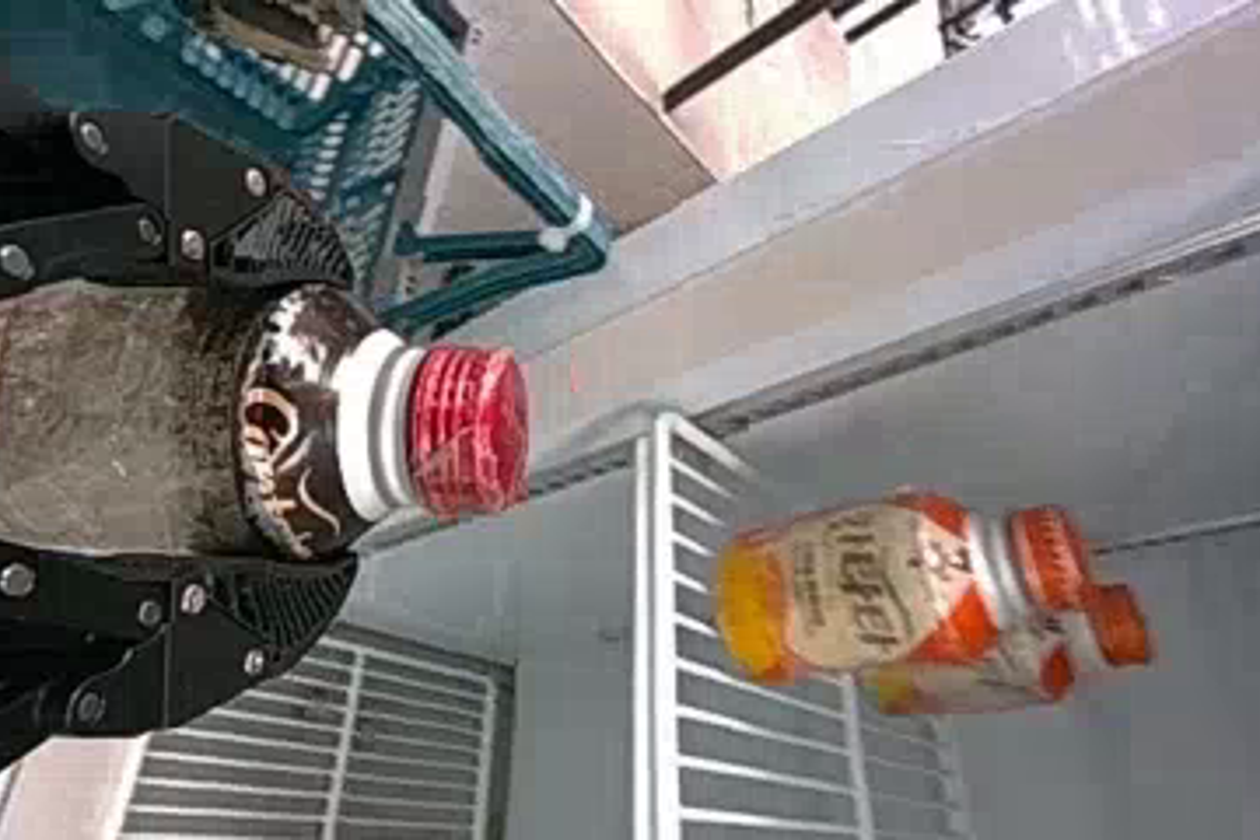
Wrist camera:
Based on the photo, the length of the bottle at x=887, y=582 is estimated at 12.8 centimetres.
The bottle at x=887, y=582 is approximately 5.6 centimetres in width.
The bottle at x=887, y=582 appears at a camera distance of 26.4 centimetres.
